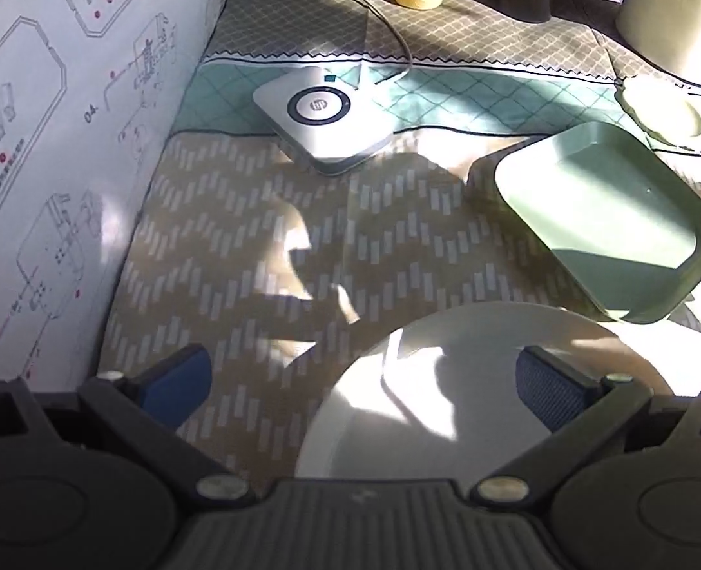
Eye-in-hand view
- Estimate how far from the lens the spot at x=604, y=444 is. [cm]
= 7.3
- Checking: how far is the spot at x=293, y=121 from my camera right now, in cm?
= 30.2
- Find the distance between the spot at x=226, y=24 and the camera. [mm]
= 391
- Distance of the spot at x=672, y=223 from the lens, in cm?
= 27.6
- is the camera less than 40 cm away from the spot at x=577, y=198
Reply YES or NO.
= YES.
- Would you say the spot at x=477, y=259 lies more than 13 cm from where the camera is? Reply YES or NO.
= YES.
